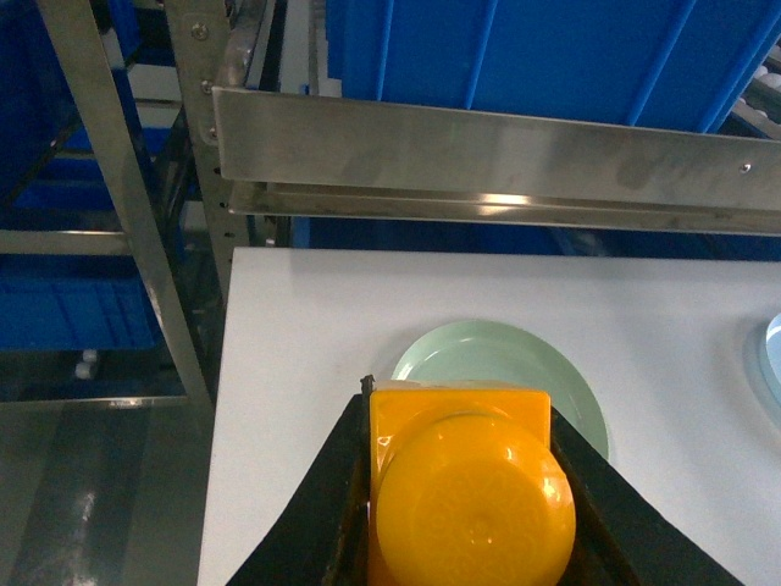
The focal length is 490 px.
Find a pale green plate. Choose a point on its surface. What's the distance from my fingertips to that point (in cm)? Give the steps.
Where the fingertips would meet: pixel (447, 414), depth ~ 10.0 cm
Pale green plate: pixel (461, 350), depth ~ 44.1 cm
Forward = object depth - fingertip depth = 44.1 - 10.0 = 34.1 cm
Right of the fingertips ~ 4.2 cm
Down from the fingertips ~ 2.0 cm
Distance = sqrt(forward**2 + right**2 + down**2) = sqrt(34.1**2 + 4.2**2 + 2.0**2) = 34.4 cm
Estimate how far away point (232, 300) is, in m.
0.448
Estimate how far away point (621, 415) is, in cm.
44.0
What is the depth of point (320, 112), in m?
0.341
